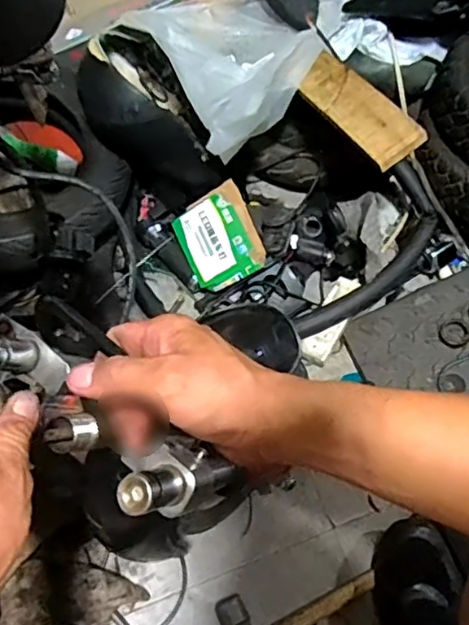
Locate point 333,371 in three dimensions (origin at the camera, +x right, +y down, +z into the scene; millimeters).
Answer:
(144, 86, 863)

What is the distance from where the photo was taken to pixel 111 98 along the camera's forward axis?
80.6 centimetres

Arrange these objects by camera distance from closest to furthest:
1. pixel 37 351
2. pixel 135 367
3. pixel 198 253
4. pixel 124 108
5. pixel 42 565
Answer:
pixel 135 367, pixel 37 351, pixel 42 565, pixel 124 108, pixel 198 253

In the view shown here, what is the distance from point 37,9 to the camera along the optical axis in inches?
10.79

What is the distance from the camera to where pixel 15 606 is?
27.09 inches

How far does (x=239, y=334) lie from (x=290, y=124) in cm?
50.3

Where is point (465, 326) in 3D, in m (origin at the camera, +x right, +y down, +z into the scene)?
(0.327, 0.020, 0.837)

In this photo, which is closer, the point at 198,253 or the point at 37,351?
the point at 37,351

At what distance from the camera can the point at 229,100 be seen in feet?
2.638

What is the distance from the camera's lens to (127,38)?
0.907 m

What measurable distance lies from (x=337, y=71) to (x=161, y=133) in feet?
0.853

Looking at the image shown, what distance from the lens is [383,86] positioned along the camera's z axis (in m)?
0.904

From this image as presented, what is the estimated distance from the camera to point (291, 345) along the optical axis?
0.584 m

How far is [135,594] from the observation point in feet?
2.298

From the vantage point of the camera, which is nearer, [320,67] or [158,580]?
[158,580]

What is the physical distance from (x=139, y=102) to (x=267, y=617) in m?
0.676

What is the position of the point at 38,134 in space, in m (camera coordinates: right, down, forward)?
(-0.335, -0.305, 1.036)

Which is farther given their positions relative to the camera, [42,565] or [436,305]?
[436,305]

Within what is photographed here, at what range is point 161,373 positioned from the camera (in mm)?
327

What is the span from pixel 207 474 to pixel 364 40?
0.715 metres

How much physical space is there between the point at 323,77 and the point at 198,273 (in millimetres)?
327

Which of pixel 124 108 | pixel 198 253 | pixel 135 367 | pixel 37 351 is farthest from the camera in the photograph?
pixel 198 253

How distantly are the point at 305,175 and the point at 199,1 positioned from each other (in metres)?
0.307
